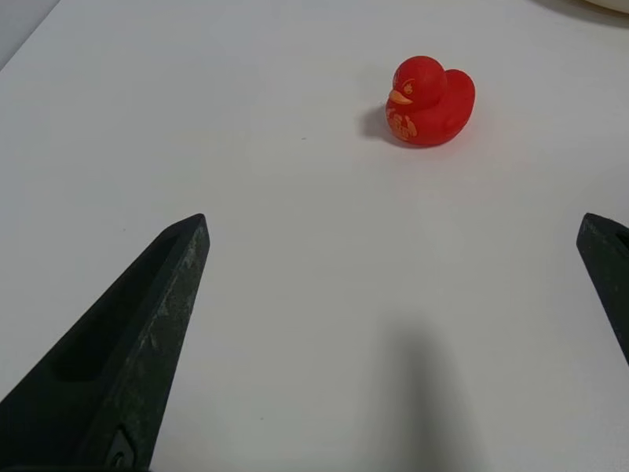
Depth-wise, of pixel (483,466) and pixel (94,210), the nearer is pixel (483,466).
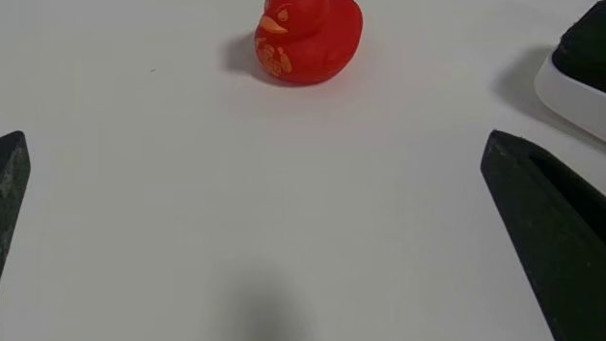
Depth-wise, of pixel (17,284) and pixel (179,20), the nearer is pixel (17,284).
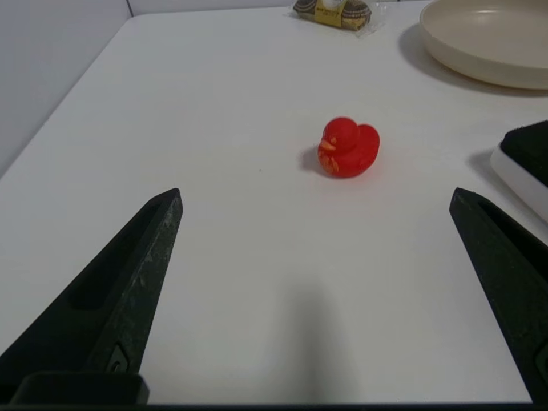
Depth-wise, of pixel (278,61) and pixel (24,63), the nearer is pixel (24,63).
